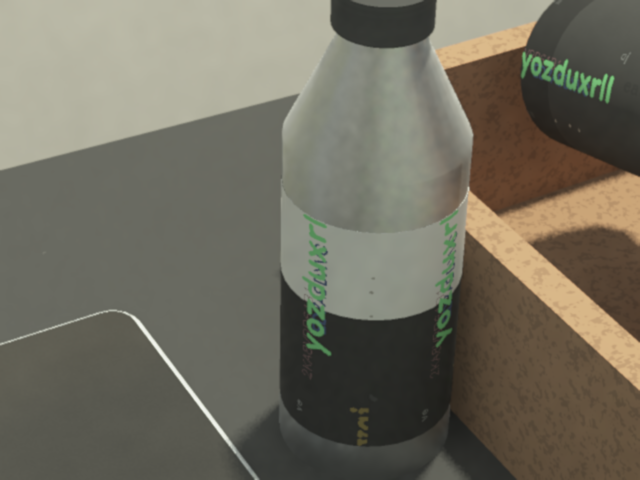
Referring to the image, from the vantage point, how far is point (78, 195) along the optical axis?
70.1 cm

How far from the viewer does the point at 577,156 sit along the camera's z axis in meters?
0.70

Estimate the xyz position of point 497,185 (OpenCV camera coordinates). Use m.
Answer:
(0.068, -0.021, 0.686)

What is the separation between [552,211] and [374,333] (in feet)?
0.58

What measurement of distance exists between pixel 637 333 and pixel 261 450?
0.477 ft

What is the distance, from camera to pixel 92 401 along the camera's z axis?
1.938 ft

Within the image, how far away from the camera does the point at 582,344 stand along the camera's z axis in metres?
0.52

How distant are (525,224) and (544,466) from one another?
149 millimetres

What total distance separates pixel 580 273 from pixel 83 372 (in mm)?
189

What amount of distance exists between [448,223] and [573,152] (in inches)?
7.30

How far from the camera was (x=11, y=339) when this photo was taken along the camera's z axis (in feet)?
2.06

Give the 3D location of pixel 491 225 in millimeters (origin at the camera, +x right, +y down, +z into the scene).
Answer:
(54, -5, 562)

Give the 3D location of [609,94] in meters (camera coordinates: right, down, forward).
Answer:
(0.094, -0.047, 0.578)

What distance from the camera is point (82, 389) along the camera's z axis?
1.954 feet

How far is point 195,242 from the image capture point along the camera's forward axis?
67.7 centimetres

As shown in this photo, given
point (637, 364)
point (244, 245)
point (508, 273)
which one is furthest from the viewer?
point (244, 245)

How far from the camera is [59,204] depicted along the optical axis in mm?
696

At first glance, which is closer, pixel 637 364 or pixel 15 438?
pixel 637 364

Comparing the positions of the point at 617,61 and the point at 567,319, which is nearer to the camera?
the point at 567,319

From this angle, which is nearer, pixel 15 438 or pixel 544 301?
pixel 544 301

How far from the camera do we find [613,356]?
20.11 inches

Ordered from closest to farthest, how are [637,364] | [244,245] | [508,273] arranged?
[637,364] → [508,273] → [244,245]

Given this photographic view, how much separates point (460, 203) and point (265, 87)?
0.71 metres
